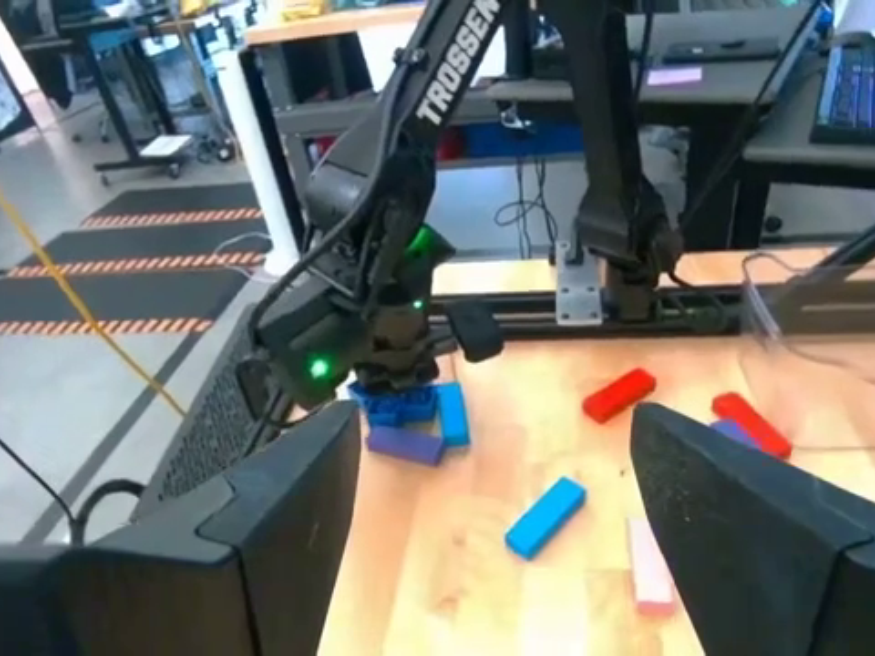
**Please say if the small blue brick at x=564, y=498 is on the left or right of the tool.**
right

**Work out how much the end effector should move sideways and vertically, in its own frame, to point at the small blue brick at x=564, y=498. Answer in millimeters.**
right 84 millimeters and down 233 millimeters

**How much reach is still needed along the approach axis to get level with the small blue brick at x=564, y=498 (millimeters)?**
308 millimeters

